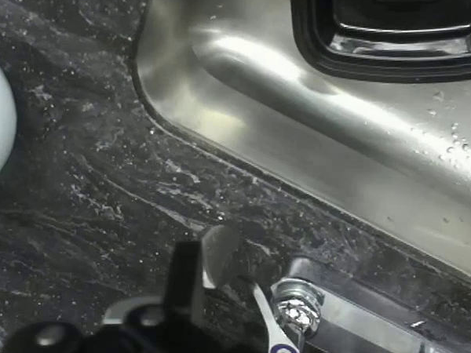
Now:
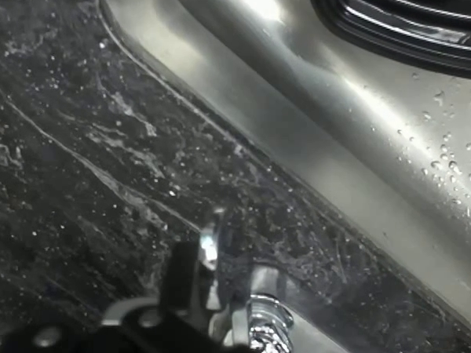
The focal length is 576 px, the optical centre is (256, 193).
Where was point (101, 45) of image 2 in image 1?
[151, 132]
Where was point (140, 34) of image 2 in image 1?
[177, 115]
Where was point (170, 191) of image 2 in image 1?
[219, 216]
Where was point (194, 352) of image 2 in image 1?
on the gripper
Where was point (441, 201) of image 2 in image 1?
[462, 180]
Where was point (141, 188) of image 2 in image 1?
[200, 218]
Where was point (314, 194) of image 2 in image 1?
[319, 200]
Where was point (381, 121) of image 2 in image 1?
[392, 125]
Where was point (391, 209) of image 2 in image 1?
[407, 195]
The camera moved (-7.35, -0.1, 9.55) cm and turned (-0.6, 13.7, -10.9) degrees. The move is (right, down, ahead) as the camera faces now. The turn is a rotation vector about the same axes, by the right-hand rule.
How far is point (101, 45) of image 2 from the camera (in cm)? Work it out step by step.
Match in image 1: (151, 132)
Lens distortion: small
Without the rotation = (151, 132) rotated by (0.6, -13.7, 10.9) degrees = (15, 87)
Shift in x = 15 - 101 = -86 px
Pixels from centre = 15 - 256 = -241 px
Depth = (focal length × move right - pixels from centre × move ahead) / shift = (576 × (-7.35) - (-241) × 9.55) / (-86) = (-4233.6 - (-2301.55)) / (-86) = -1932.05 / (-86) = 22.5 cm
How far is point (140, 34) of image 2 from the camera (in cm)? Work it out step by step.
Match in image 1: (177, 115)
Lens distortion: small
Without the rotation = (177, 115) rotated by (0.6, -13.7, 10.9) degrees = (48, 76)
Shift in x = 48 - 140 = -92 px
Pixels from centre = 48 - 256 = -208 px
Depth = (focal length × move right - pixels from centre × move ahead) / shift = (576 × (-7.35) - (-208) × 9.55) / (-92) = (-4233.6 - (-1986.4)) / (-92) = -2247.2 / (-92) = 24.4 cm
